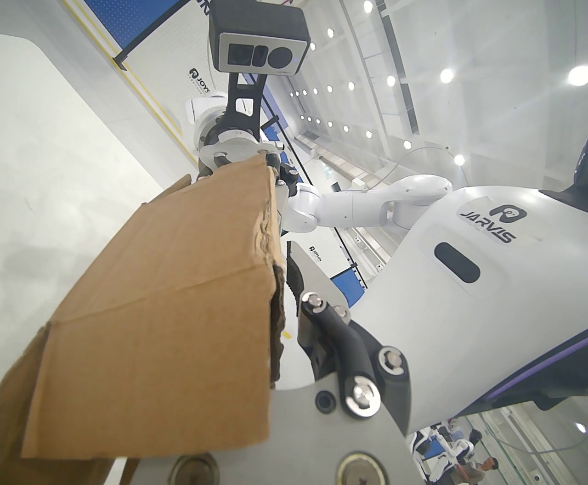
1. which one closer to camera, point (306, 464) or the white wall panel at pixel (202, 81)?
Point (306, 464).
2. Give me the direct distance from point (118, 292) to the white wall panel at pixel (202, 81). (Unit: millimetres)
3024mm.
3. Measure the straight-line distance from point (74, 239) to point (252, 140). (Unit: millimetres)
315mm.
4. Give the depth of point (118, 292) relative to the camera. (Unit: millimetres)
71mm.
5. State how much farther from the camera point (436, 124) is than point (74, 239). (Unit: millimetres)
4056mm.
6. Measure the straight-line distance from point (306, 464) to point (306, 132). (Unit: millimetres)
7894mm.
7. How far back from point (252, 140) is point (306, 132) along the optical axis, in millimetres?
6771mm.
